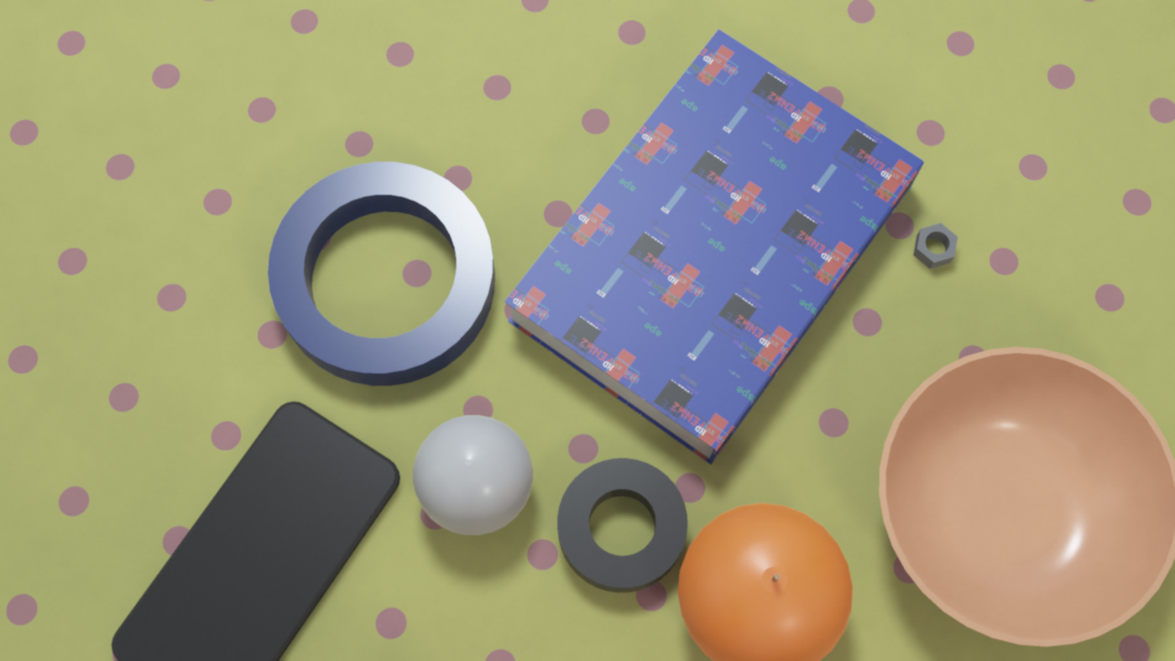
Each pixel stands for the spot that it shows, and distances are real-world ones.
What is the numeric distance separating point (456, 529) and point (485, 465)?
1.45 inches

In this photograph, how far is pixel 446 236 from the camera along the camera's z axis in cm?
76.8

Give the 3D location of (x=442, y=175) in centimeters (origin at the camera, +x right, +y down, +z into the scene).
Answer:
(-7.6, -8.1, 78.3)

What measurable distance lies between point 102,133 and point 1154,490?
0.559 metres

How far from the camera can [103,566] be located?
72.3 cm

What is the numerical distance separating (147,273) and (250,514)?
0.464 feet

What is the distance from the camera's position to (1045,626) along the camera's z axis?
688 millimetres

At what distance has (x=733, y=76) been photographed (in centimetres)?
76.4

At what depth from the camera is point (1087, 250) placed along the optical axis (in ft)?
2.532

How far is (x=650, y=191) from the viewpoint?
74.5cm

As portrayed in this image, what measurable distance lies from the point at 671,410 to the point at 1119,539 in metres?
0.221

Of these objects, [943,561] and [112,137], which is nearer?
[943,561]

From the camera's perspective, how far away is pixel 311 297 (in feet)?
2.470

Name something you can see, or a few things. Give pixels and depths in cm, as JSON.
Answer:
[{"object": "book", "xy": [712, 244], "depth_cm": 73.7}]

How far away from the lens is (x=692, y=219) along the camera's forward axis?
741 mm

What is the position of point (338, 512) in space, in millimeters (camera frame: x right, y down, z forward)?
(-120, 88, 722)

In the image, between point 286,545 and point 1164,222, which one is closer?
point 286,545
